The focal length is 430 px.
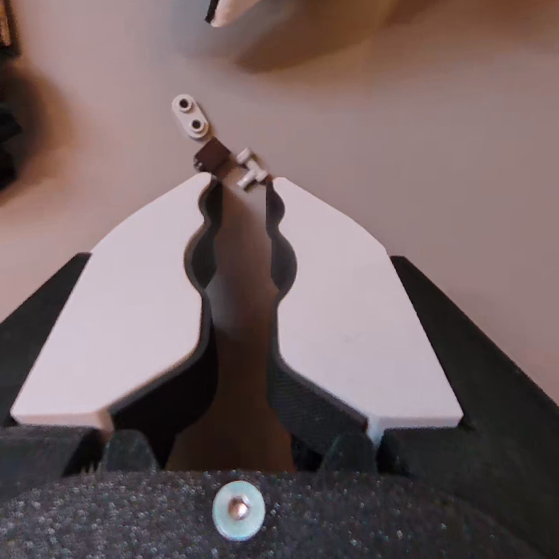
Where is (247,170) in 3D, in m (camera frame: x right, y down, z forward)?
(-0.011, -0.039, 0.144)

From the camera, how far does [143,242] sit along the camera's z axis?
94 millimetres

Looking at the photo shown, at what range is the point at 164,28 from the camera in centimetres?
13.4

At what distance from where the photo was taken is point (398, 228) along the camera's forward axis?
0.16 metres

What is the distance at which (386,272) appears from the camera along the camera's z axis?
0.09 m

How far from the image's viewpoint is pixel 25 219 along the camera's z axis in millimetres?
129

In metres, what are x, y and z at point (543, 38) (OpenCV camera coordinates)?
(0.105, -0.098, 0.168)

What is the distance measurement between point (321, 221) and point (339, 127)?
0.206 ft

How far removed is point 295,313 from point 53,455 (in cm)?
4.4

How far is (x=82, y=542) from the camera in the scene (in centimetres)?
5.0

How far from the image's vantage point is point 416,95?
15.7 centimetres

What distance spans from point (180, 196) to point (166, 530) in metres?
0.08

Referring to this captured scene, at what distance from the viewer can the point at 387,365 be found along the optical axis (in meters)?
0.07

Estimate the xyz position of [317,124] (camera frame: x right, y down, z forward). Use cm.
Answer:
(1.3, -5.7, 14.9)

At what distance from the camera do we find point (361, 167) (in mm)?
154
